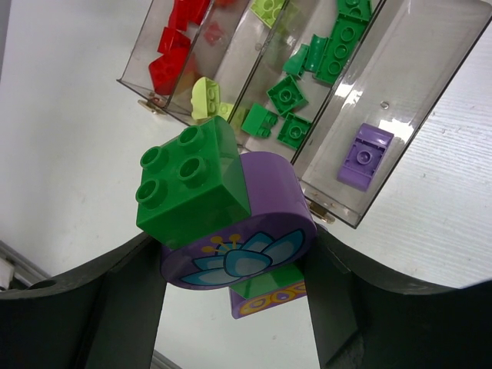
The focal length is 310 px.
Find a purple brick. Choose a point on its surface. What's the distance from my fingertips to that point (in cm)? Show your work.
Where the fingertips would meet: at (236, 226), depth ≈ 14.9 cm
Purple brick: at (371, 142), depth ≈ 28.4 cm
Forward = object depth − fingertip depth = 28.4 − 14.9 = 13.5 cm
Right of the fingertips ≈ 12.2 cm
Down from the fingertips ≈ -6.1 cm
Straight-line distance = √(forward² + right² + down²) = √(13.5² + 12.2² + (-6.1)²) = 19.2 cm
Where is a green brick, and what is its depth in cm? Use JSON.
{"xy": [192, 195], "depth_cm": 9.2}
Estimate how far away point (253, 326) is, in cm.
37.6
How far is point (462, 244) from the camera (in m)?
0.282
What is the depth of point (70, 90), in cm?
49.4
